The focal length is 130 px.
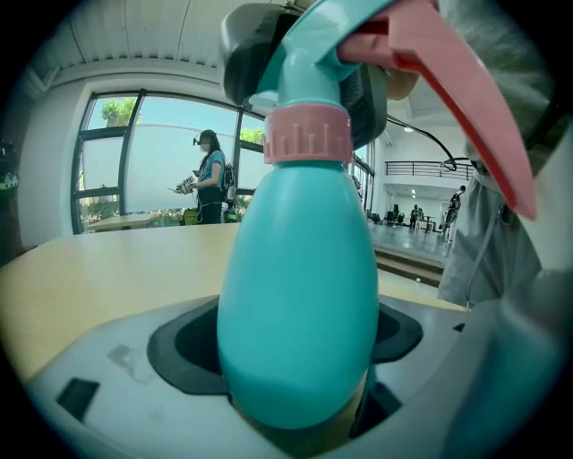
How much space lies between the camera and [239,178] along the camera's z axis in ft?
7.30

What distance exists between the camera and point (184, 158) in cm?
160.8

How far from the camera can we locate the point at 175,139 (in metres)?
1.43

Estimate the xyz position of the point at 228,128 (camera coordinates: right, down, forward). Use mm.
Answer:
(-1035, -1751, 1890)

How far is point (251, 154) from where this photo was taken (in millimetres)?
2246

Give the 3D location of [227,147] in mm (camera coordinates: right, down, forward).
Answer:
(-1038, -1410, 1973)

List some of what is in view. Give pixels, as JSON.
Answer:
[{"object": "pink trigger", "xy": [448, 81]}, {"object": "teal spray bottle", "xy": [300, 306]}, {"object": "pink collar", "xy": [306, 134]}]

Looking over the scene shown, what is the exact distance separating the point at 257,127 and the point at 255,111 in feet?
1.01

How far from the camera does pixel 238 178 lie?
2.21 meters

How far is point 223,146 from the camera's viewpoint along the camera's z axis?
192.2cm

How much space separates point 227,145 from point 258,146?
1.879ft

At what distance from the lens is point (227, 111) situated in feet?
5.85

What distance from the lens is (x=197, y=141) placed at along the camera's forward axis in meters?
1.64
